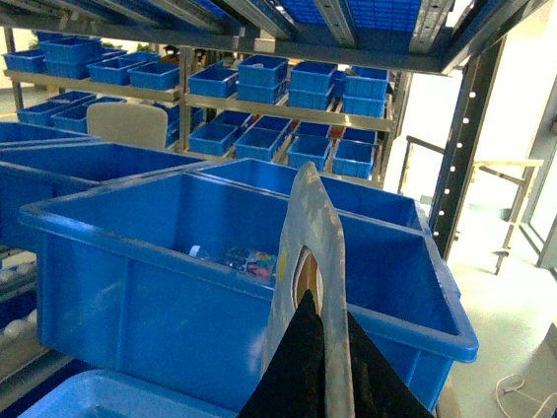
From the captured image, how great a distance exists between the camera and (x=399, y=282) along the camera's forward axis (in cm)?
65.6

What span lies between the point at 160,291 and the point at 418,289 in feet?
1.316

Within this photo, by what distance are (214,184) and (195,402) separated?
0.417 metres

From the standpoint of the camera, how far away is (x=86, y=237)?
0.393 meters

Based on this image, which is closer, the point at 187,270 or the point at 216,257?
the point at 187,270

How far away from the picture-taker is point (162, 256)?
37.6 centimetres

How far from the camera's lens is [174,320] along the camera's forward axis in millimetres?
399

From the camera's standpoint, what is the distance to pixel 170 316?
0.399 meters

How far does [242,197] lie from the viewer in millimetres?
731

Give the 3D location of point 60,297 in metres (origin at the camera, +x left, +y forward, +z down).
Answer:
(0.243, 0.436, 0.098)

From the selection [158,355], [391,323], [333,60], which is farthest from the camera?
[333,60]

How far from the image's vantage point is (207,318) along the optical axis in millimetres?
387

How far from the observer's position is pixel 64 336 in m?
0.454

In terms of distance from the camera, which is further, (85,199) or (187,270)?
(85,199)

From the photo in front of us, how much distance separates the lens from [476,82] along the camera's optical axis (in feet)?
2.244

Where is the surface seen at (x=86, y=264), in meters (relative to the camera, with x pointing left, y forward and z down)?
(0.202, 0.412, 0.059)

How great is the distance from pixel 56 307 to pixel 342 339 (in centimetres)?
46.1

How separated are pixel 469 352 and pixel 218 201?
51.6cm

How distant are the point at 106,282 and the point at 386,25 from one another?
702 mm

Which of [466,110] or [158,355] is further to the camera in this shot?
[466,110]

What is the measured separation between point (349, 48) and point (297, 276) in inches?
32.44

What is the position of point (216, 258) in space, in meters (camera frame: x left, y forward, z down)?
(0.117, 0.732, 0.093)

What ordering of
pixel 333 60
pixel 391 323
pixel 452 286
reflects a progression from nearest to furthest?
pixel 391 323, pixel 452 286, pixel 333 60
